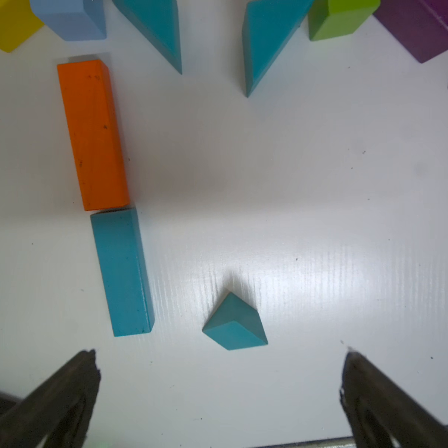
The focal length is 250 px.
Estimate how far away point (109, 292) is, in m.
0.18
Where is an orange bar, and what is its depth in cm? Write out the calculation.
Position in the image: (86, 92)
Edges: (70, 139), (118, 131)
Apparent span = √((118 - 70)² + (139 - 131)²) = 49 px
Actual span ≈ 3.1 cm
Distance from the camera = focal length · actual span / apparent span = 250 · 3.1 / 49 = 15.8 cm
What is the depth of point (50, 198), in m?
0.19
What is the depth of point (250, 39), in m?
0.14
